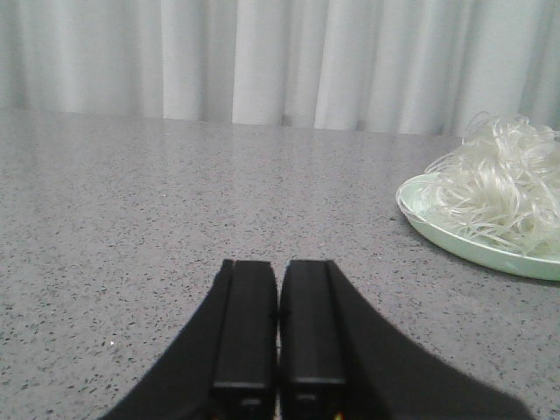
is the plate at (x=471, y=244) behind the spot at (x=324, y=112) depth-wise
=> No.
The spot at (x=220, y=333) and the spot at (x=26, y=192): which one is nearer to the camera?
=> The spot at (x=220, y=333).
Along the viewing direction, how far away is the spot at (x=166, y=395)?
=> 2.5 inches.
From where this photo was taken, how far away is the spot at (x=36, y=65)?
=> 27.9 inches.
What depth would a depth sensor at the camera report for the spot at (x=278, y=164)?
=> 20.3 inches.
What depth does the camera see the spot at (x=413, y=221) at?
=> 14.1 inches.
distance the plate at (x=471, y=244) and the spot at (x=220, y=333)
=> 10.7 inches.
